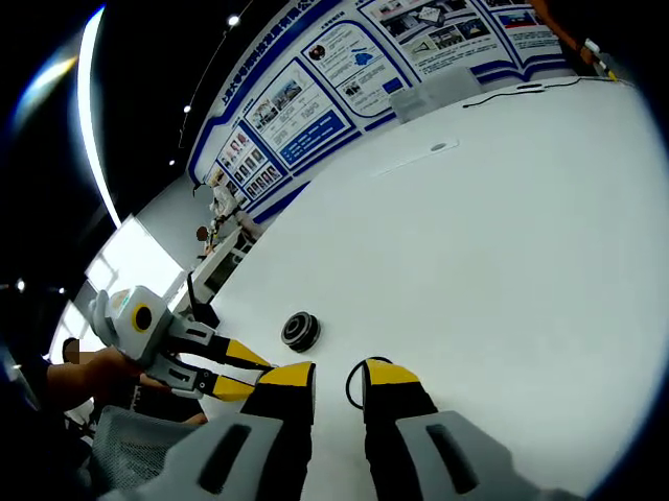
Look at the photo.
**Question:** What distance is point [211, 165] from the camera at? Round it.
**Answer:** Maybe 318 cm.

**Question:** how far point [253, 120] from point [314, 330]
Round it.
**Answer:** ~298 cm

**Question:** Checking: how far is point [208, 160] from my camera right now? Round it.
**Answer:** Its depth is about 310 cm.

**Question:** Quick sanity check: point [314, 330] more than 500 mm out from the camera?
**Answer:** Nope

